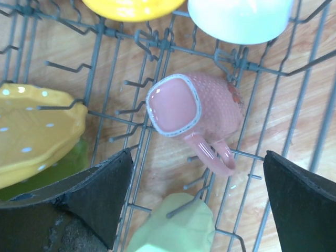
Q1. Please report the distance between the fingertips and the pink dotted mug located at (194, 107). In cm, please.
A1. 5.0

Q2. Given the gripper's current pointing direction, how far ahead of the fingertips is the scalloped yellow plate located at (21, 131), in cm?
A2. 5.7

Q3. From where this photo was taken, how far away is the pale yellow mug located at (175, 225), in cm?
A3. 21.6

Q4. Need the left-right offset of the pale yellow mug located at (175, 225) wrt the fingertips. In cm, please. Count right as positive.
A4. -2.2

